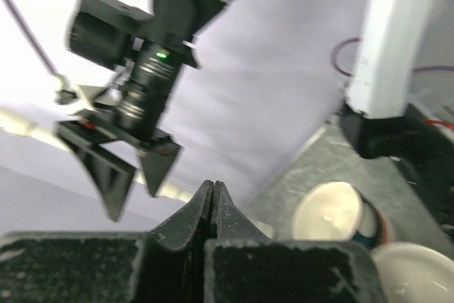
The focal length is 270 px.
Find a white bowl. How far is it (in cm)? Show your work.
Position in the image: (333, 217)
Opposite edges: (297, 208), (376, 217)
Apparent size = √((376 − 297)² + (217 − 208)²) = 80 px
Actual size ≈ 10.7 cm
Depth = focal length × actual size / apparent size = 270 × 10.7 / 80 = 36.1 cm
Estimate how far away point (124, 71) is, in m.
0.317
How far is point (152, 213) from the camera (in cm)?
97.5
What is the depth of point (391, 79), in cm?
32.5
